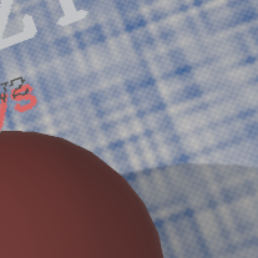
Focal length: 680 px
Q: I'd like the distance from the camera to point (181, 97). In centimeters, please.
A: 20.2
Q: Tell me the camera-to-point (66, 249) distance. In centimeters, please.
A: 12.2
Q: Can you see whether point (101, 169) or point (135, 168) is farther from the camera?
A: point (135, 168)
